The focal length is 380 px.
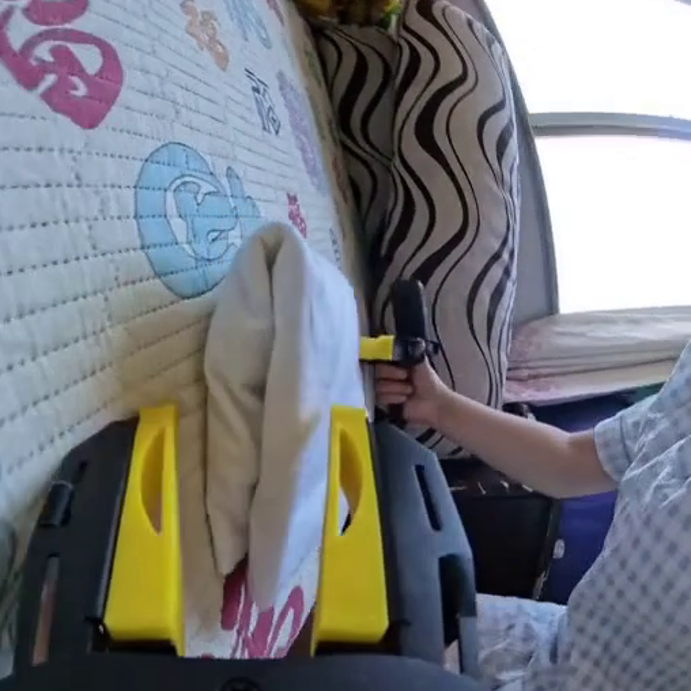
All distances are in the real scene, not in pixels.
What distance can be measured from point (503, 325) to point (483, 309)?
0.322 ft

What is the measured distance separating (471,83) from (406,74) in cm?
13.9

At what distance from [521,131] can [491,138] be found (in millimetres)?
587

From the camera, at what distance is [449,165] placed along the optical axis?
2.293ft

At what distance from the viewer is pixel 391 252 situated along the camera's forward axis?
0.758 metres

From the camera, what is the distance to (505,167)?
0.762m

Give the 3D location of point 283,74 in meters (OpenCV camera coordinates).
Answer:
(-0.058, -0.348, 0.421)

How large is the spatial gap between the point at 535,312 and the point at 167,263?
1.297 m

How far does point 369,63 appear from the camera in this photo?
0.819 metres

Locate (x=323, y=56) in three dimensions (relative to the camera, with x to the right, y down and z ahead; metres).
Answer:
(-0.014, -0.724, 0.820)

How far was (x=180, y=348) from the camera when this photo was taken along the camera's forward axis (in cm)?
15.5

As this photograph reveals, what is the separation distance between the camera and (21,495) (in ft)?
0.234

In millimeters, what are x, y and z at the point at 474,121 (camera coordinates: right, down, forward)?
(281, -455, 710)

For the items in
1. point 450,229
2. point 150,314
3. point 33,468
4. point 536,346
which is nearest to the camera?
point 33,468

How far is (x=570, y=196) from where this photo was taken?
1.343 m

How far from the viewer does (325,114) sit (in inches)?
28.58

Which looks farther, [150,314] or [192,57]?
[192,57]

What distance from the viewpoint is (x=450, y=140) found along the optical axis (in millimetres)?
697

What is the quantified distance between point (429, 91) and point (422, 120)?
2.81 inches

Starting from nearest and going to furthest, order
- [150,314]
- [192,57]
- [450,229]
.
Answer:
[150,314]
[192,57]
[450,229]

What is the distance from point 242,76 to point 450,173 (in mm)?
522

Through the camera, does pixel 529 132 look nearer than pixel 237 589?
No

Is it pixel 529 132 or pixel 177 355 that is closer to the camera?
pixel 177 355
